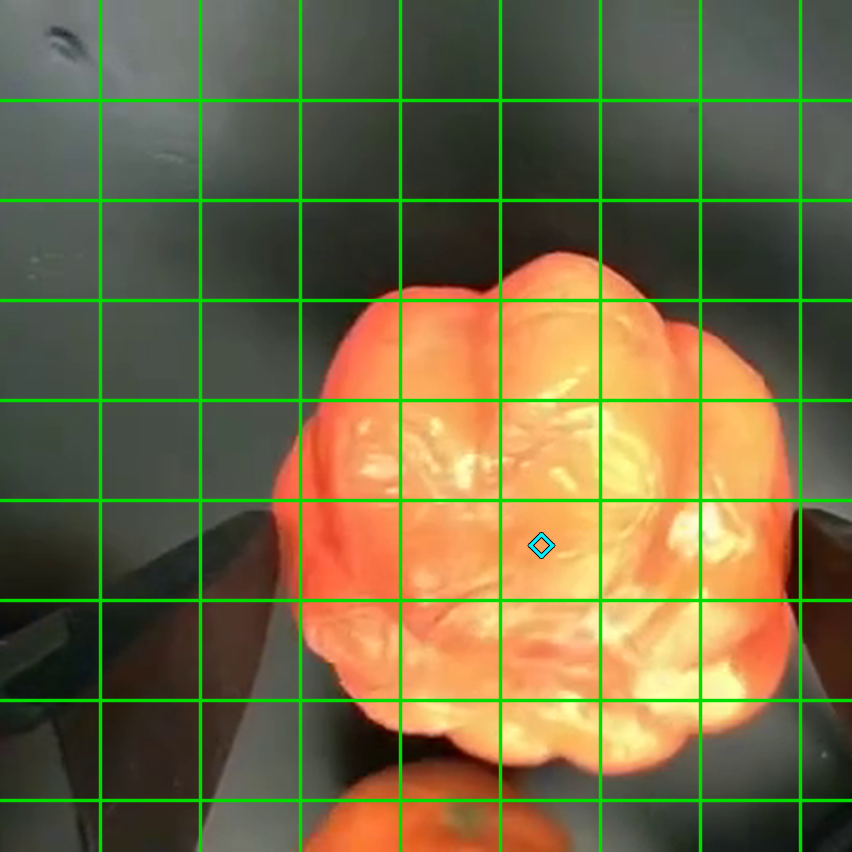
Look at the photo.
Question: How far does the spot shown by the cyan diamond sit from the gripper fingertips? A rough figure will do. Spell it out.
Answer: two centimetres

